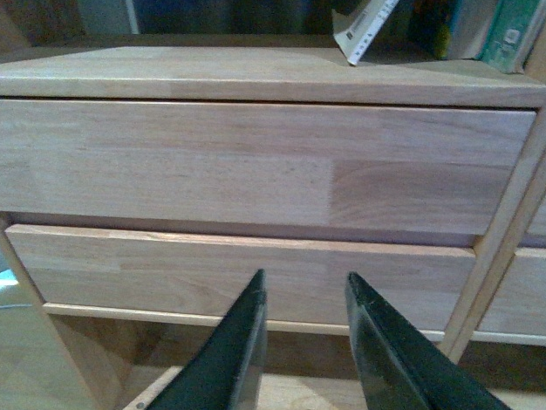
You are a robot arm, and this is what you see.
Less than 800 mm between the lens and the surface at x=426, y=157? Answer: yes
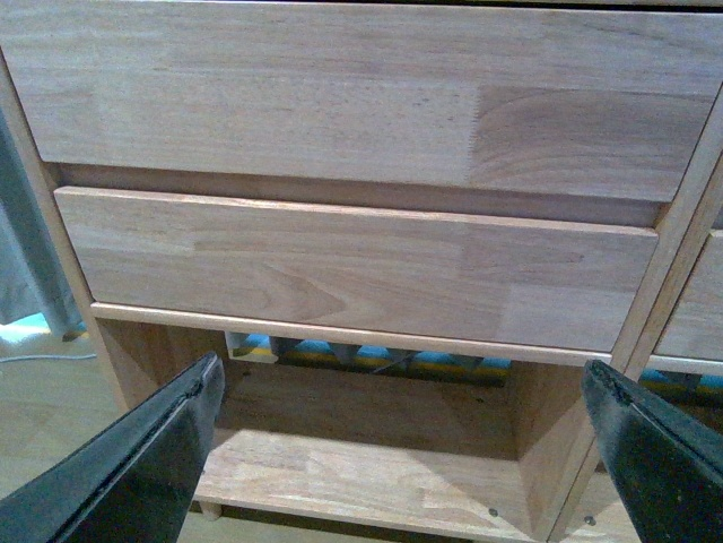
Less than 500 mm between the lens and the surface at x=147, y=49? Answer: yes
